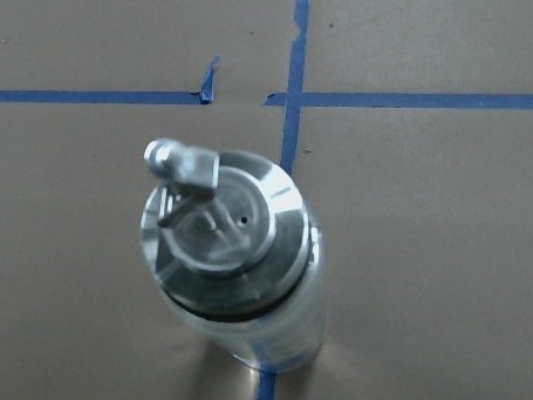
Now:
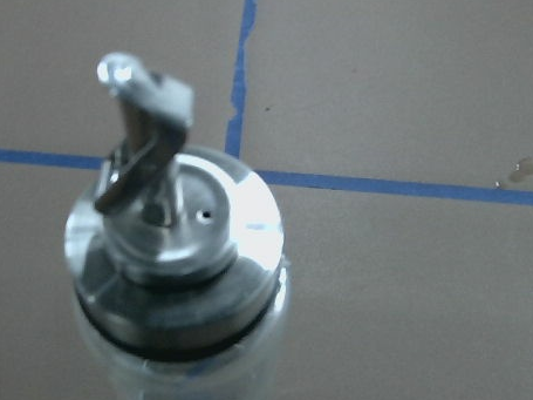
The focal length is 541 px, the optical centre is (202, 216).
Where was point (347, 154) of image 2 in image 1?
[413, 68]
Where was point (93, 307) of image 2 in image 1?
[164, 287]
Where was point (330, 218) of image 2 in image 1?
[393, 137]
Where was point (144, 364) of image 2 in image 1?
[208, 318]
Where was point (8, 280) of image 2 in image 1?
[105, 212]
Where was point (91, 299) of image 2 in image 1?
[163, 282]
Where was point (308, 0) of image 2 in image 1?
out of view
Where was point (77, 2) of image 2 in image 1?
out of view
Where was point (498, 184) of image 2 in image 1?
out of view
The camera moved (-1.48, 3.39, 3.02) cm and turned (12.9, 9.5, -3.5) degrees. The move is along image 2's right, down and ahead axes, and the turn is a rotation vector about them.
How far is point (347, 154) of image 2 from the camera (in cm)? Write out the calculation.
In image 1: (413, 68)
Lens distortion: small
Corrected for the turn = (413, 68) rotated by (-12.9, -9.5, 3.5) degrees = (314, 207)
Disparity in y = 207 - 154 = 53 px
Pixels from centre = 207 - 216 = -9 px
Depth = (focal length × move down - pixels from centre × move ahead) / disparity = (541 × 3.39 - (-9) × 3.02) / 53 = (1833.99 - (-27.18)) / 53 = 1861.17 / 53 = 35.1 cm
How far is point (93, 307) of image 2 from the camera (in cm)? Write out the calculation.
In image 1: (164, 287)
Lens distortion: small
Corrected for the turn = (164, 287) rotated by (-12.9, -9.5, 3.5) degrees = (58, 415)
Disparity in y = 415 - 307 = 108 px
Pixels from centre = 415 - 216 = 199 px
Depth = (focal length × move down - pixels from centre × move ahead) / disparity = (541 × 3.39 - 199 × 3.02) / 108 = (1833.99 - 600.98) / 108 = 1233.01 / 108 = 11.4 cm
